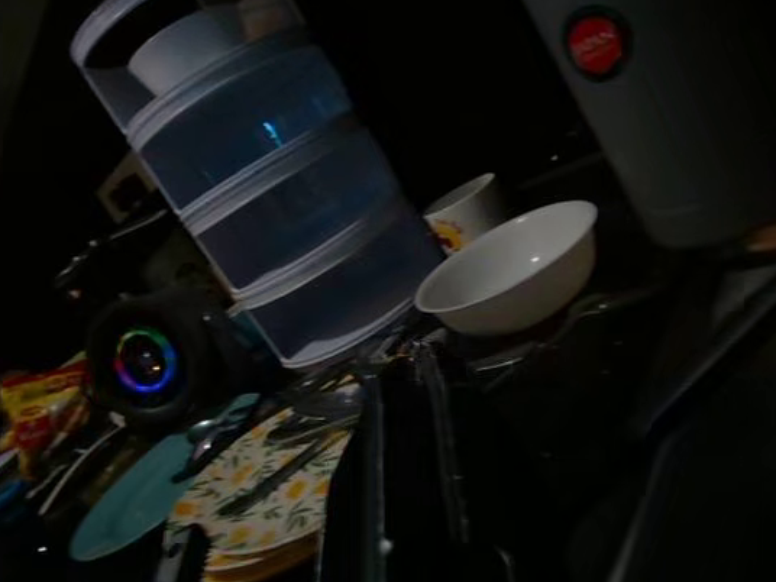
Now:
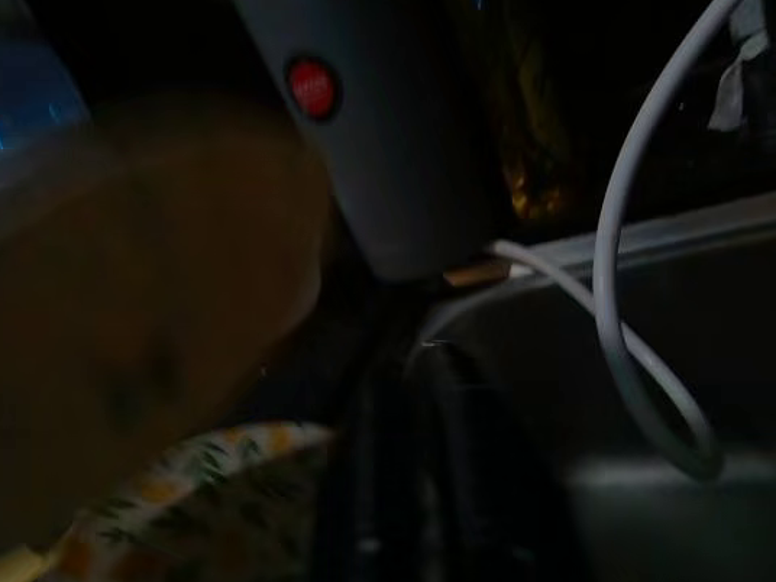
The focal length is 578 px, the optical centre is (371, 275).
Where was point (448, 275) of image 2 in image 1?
[748, 242]
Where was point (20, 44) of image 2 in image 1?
[294, 49]
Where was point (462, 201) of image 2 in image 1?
[772, 154]
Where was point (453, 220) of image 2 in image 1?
[760, 177]
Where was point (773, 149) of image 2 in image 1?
out of view
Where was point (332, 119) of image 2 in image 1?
[613, 76]
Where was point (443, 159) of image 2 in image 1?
[750, 107]
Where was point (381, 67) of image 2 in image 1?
[675, 9]
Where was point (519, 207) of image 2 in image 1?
out of view
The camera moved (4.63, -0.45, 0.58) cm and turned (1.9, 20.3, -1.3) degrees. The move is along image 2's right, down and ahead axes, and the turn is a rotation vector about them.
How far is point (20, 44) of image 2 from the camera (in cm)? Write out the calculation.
In image 1: (294, 49)
Lens distortion: small
Without the rotation = (294, 49) rotated by (-1.9, -20.3, 1.3) degrees = (74, 41)
Shift in x = 74 - 20 = 54 px
Pixels from centre = 74 - 371 = -297 px
Depth = (focal length · move right - pixels from centre · move ahead) / shift = (578 · 4.63 - (-297) · 0.58) / 54 = (2676.14 - (-172.26)) / 54 = 2848.4 / 54 = 52.7 cm
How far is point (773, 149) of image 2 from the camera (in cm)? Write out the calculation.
In image 1: out of view, so can't triangulate
Estimated depth ≈ 35.9 cm
